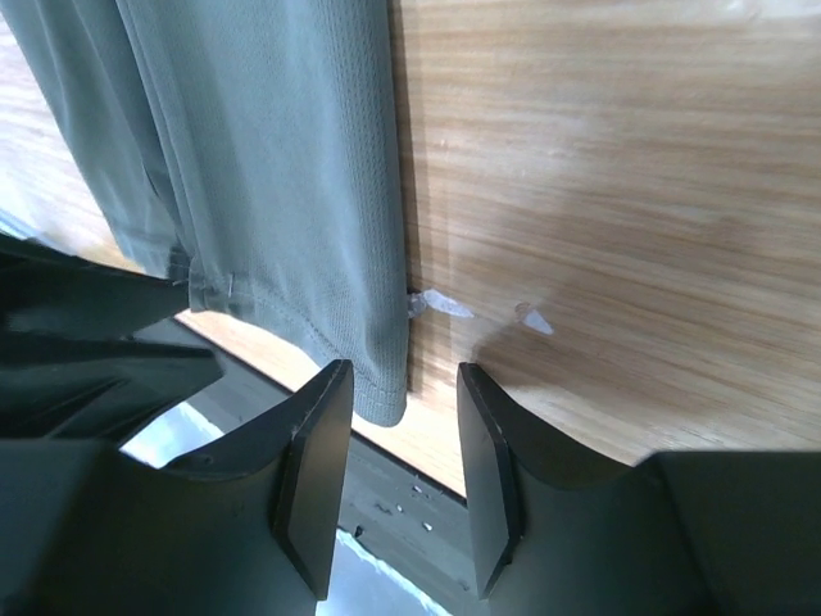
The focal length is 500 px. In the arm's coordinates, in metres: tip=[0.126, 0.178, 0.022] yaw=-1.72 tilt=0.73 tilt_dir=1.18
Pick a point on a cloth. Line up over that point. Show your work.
Cloth: at (228, 127)
Where the gripper would land: (430, 345)
Error right in the image ~ -0.080 m
Error up in the image ~ 0.051 m
Image right, in the arm's axes = (cos(yaw), sin(yaw)) = (cos(-1.72), sin(-1.72)) = (-0.149, -0.989)
Image up, in the arm's axes = (-sin(yaw), cos(yaw)) = (0.989, -0.149)
Move = error right * image right + error up * image up = -0.080 * (-0.149, -0.989) + 0.051 * (0.989, -0.149) = (0.062, 0.072) m
Target = tip + move = (0.126, 0.178) + (0.062, 0.072) = (0.188, 0.250) m
Length of the move = sqrt(0.062**2 + 0.072**2) = 0.095 m
Lined up to begin with (within 0.02 m)? 0.095 >= 0.02, so no
